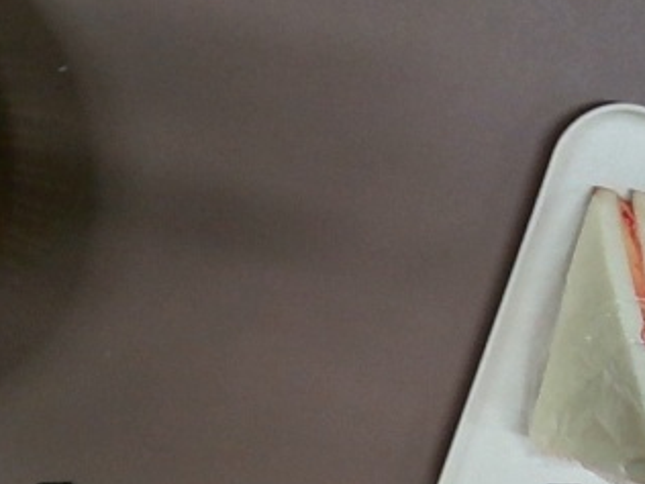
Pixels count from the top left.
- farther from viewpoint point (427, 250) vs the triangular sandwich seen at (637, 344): Point (427, 250)
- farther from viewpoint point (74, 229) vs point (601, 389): Point (74, 229)
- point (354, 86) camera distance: 396 mm
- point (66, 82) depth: 410 mm
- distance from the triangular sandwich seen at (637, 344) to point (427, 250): 118 mm
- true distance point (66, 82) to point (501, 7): 221 mm
